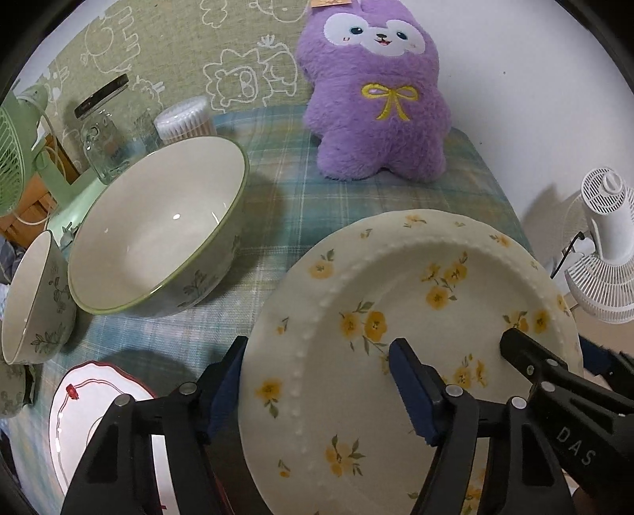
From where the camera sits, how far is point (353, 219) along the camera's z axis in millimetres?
174

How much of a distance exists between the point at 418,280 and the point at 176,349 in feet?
0.509

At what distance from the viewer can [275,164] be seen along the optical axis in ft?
0.696

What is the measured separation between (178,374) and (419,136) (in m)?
0.240

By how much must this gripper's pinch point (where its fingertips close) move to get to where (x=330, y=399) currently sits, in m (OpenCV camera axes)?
(0.005, 0.021, -0.029)

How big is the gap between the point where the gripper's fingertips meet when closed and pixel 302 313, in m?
0.030

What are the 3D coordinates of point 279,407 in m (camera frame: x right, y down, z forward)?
(-0.016, 0.052, 0.088)

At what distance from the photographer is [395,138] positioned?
159 millimetres

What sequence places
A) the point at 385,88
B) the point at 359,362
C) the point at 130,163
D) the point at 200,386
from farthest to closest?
the point at 130,163
the point at 385,88
the point at 359,362
the point at 200,386

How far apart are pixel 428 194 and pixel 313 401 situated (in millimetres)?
182

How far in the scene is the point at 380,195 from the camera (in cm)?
18.6

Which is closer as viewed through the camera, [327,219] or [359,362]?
[359,362]

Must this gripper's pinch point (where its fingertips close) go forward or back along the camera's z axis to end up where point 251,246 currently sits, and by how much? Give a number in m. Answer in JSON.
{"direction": "forward", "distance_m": 0.036}

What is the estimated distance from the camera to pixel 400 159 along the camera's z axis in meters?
0.175

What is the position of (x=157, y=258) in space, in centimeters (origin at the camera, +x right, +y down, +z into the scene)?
(-11.3, -1.3, 14.3)

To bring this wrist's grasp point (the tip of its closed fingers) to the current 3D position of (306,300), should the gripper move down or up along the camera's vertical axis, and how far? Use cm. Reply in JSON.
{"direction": "up", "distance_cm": 2.4}

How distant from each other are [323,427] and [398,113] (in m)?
0.205

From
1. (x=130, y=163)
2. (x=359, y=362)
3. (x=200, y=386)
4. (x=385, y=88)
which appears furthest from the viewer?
(x=130, y=163)

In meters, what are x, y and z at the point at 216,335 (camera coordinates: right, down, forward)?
(-0.062, 0.036, 0.136)

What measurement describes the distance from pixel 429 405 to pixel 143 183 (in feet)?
0.666

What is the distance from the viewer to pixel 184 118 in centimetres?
15.6

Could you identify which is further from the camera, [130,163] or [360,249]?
[130,163]

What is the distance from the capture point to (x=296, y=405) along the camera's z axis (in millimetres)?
89

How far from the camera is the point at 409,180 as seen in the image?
19.4cm

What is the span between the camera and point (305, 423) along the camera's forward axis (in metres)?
0.087

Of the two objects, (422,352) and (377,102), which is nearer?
(422,352)

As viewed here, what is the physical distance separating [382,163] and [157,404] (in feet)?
0.706
